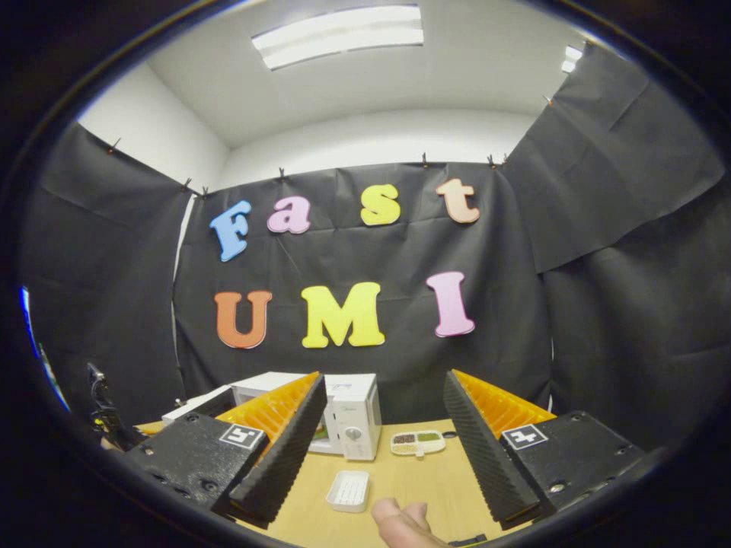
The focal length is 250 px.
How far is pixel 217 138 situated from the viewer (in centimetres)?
171.6

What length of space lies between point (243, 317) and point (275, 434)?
105.3 cm

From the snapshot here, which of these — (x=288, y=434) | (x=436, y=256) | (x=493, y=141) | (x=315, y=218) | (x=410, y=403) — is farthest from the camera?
(x=493, y=141)

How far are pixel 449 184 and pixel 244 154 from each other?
1945 millimetres

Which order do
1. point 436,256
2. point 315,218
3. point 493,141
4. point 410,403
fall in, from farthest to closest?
point 493,141 > point 315,218 > point 436,256 > point 410,403

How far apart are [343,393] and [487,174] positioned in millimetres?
1296

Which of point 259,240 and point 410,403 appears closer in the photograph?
point 410,403

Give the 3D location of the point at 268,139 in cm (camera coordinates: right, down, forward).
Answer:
(-96.5, -148.6, 188.8)

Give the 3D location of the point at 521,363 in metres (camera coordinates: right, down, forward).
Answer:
(0.629, 0.411, 0.771)

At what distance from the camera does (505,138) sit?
151.4cm

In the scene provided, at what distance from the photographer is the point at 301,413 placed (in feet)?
0.331

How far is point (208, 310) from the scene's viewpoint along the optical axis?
969mm

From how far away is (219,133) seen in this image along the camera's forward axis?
5.611 feet

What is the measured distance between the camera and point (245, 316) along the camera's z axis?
991mm

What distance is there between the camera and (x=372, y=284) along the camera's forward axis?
1.027 metres

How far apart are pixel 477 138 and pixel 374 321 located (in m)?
1.824

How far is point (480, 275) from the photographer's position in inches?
36.56

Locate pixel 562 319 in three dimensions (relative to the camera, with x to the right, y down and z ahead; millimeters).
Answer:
(748, 193, 685)

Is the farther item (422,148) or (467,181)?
(422,148)

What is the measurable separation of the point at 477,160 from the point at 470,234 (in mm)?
589

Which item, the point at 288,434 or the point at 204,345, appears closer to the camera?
the point at 288,434

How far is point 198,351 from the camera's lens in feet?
2.883

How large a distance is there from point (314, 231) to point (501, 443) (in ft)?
3.780
